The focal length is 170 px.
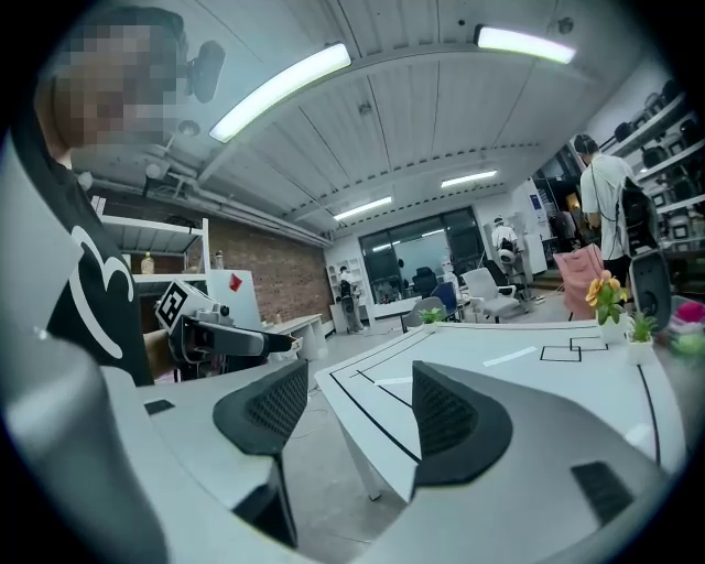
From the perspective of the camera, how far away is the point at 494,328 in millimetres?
480

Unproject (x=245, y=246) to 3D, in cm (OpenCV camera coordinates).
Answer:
(-185.8, -57.8, 246.8)

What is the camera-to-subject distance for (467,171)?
2.886m

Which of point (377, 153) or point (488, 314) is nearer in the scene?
point (488, 314)

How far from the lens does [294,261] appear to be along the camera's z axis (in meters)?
3.683

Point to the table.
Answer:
[518, 370]

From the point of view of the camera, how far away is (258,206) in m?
2.733

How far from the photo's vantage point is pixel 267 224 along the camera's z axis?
2.669 metres

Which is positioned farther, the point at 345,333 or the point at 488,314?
the point at 345,333

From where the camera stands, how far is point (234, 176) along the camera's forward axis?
1.834m

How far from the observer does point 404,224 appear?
450.0 cm

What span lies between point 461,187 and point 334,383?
5186 mm

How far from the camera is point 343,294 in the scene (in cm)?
398.8

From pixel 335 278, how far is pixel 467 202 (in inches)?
177.15

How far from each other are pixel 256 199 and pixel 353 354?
3.204 m

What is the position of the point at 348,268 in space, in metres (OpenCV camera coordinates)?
(-0.196, -0.352, 4.737)

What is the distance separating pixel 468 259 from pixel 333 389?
521.9cm

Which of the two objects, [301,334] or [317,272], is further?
[317,272]
